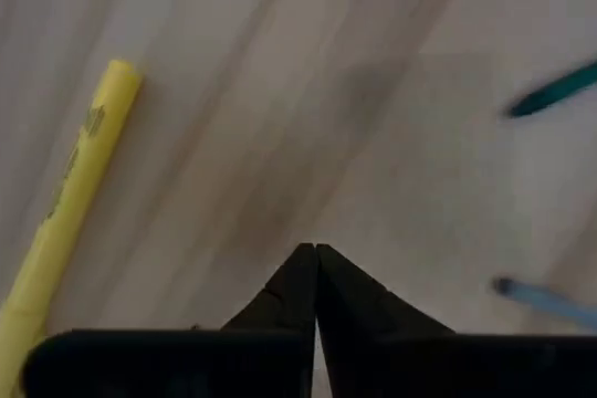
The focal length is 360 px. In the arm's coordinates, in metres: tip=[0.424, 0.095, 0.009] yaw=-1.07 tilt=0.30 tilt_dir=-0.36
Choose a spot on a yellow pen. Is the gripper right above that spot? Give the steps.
Yellow pen: pixel (53, 221)
Where the gripper would land: (305, 250)
Error right in the image ≈ -0.075 m
Error up in the image ≈ 0.016 m
Image right, in the arm's axes = (cos(yaw), sin(yaw)) = (cos(-1.07), sin(-1.07)) = (0.480, -0.877)
Image up, in the arm's axes = (-sin(yaw), cos(yaw)) = (0.877, 0.480)
Move = error right × image right + error up × image up = -0.075 × (0.480, -0.877) + 0.016 × (0.877, 0.480) = (-0.022, 0.073) m
New position = tip + move = (0.424, 0.095) + (-0.022, 0.073) = (0.402, 0.168) m
Distance to move = √((-0.022)² + 0.073²) = 0.076 m
Lined up (within 0.02 m)? 0.076 ≥ 0.02, so no
